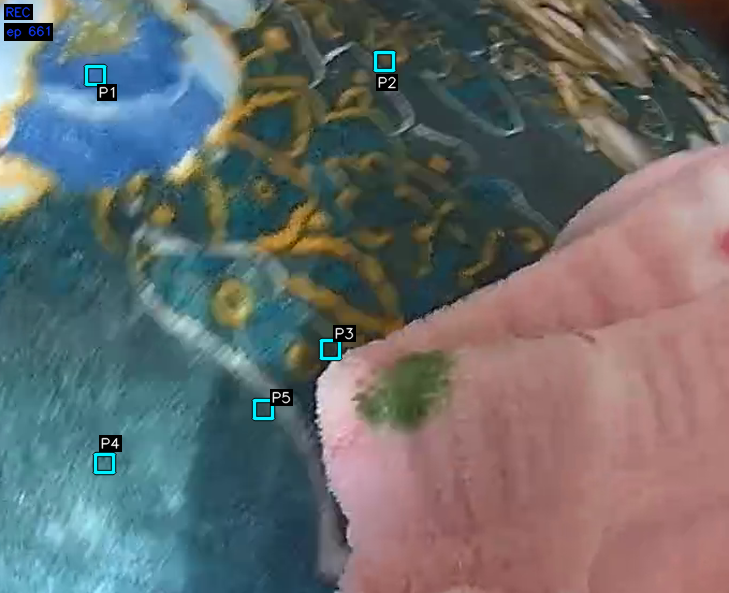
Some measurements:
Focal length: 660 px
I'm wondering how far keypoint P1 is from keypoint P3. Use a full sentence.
The distance separating keypoint P3 and keypoint P1 is roughly 9.9 centimetres.
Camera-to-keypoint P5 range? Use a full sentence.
The distance between the lens and keypoint P5 is 13.0 centimetres.
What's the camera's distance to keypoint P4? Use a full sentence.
In this image, the depth of keypoint P4 is roughly 10.9 centimetres.
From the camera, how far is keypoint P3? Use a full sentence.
The camera's distance to keypoint P3 comes out to 14.7 centimetres.
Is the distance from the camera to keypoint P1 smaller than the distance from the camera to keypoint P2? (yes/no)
Yes.
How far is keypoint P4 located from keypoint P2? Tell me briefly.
Keypoint P4 and keypoint P2 are 18.8 centimetres apart.
